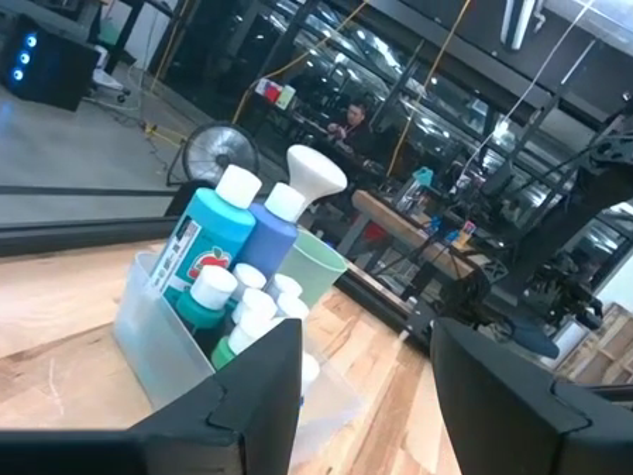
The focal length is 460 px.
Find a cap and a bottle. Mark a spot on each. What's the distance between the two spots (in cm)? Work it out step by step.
Cap: pixel (237, 189), depth ~ 33.0 cm
Bottle: pixel (275, 233), depth ~ 36.1 cm
Difference across the image ~ 3.8 cm
Depth difference = 36.1 - 33.0 = 3.1 cm
Total distance = sqrt(difference across the image**2 + depth difference**2) = sqrt(3.8**2 + 3.1**2) = 4.9 cm
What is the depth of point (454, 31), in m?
4.172
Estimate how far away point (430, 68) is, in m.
4.246
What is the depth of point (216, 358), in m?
0.296
